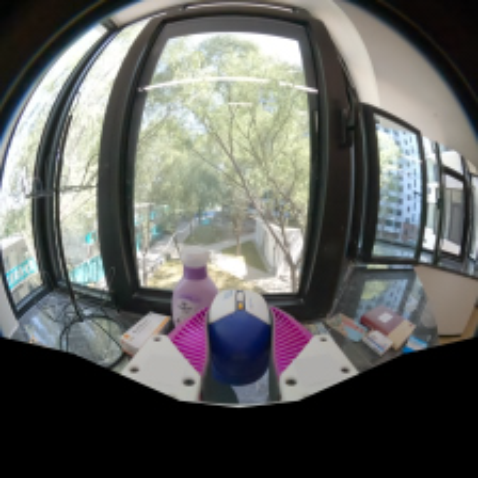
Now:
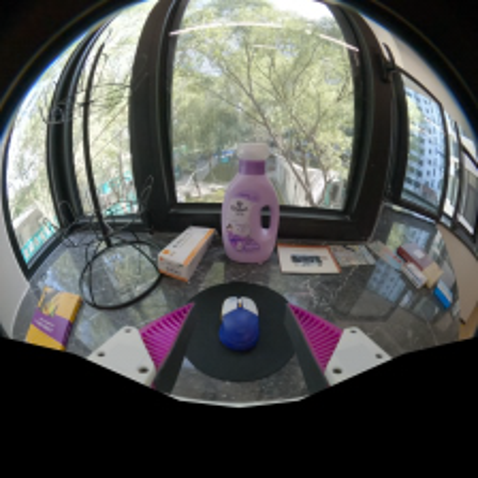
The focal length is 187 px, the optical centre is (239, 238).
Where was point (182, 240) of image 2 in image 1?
[141, 326]
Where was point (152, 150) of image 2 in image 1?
[114, 240]
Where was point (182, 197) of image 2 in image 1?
[144, 282]
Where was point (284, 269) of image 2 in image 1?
hidden
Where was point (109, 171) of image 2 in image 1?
[82, 247]
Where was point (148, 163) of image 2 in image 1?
[111, 251]
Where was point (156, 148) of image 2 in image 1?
[118, 239]
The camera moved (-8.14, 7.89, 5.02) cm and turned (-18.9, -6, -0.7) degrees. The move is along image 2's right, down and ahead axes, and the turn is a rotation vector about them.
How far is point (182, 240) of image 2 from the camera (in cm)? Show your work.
Same point in image 1: (141, 326)
Lens distortion: too large to triangulate
Depth ~ 44.0 cm
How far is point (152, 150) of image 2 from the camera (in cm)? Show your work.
Same point in image 1: (114, 240)
Lens distortion: too large to triangulate
Depth ~ 40.5 cm
